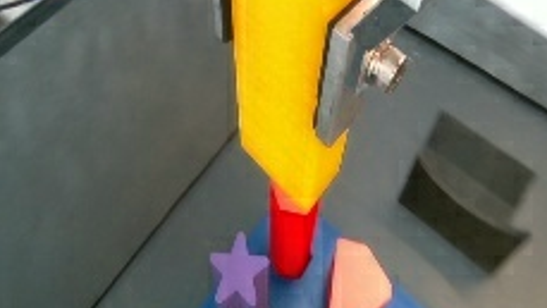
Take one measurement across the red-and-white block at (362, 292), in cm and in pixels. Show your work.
Actual size ~ 5.1 cm
Opposite edges: (328, 287), (389, 296)
Size in pixels = sqrt((389 - 328)**2 + (296 - 287)**2) = 62 px
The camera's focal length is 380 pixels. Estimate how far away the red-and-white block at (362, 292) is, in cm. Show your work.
Depth = focal length * actual size / size in pixels = 380 * 5.1 / 62 = 31.3 cm
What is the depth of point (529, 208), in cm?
45.8
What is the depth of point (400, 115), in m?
0.527
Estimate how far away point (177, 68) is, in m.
0.461
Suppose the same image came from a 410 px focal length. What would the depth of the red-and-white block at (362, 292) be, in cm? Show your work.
Depth = focal length * actual size / size in pixels = 410 * 5.1 / 62 = 33.7 cm
